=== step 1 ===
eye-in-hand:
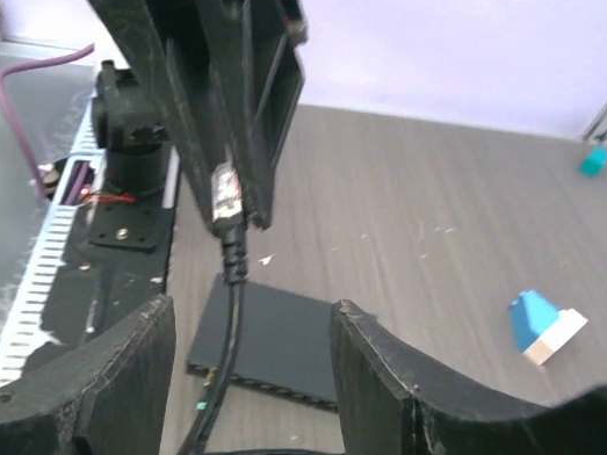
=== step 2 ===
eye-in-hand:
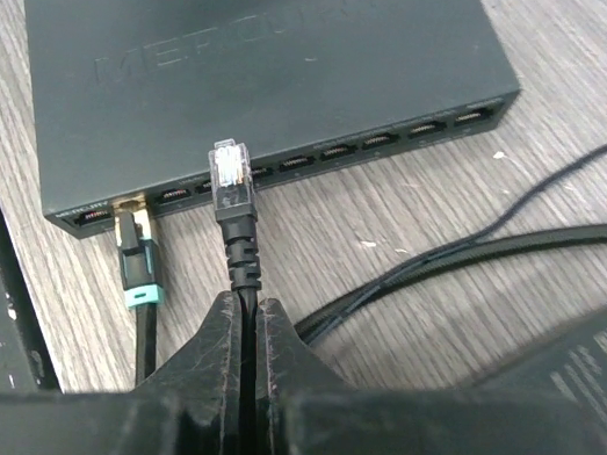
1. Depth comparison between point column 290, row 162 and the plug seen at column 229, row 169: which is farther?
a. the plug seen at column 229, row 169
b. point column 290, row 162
b
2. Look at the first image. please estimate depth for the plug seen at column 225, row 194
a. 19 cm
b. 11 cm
a
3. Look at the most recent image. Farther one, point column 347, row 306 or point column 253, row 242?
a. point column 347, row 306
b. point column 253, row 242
a
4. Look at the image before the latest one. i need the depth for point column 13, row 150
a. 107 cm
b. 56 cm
b
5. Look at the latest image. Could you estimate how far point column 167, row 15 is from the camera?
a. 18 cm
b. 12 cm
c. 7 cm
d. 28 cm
a
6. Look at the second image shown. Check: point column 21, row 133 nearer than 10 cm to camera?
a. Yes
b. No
b
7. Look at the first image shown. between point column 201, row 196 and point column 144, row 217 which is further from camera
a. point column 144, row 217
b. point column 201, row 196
a
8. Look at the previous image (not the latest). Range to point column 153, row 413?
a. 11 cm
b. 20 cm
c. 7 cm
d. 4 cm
a
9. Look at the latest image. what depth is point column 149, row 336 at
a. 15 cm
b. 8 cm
a
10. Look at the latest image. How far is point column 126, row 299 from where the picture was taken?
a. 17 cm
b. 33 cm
a
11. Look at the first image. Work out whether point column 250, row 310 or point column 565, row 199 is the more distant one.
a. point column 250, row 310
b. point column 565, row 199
b
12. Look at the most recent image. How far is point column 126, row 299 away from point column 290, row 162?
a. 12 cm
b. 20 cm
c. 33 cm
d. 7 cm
d
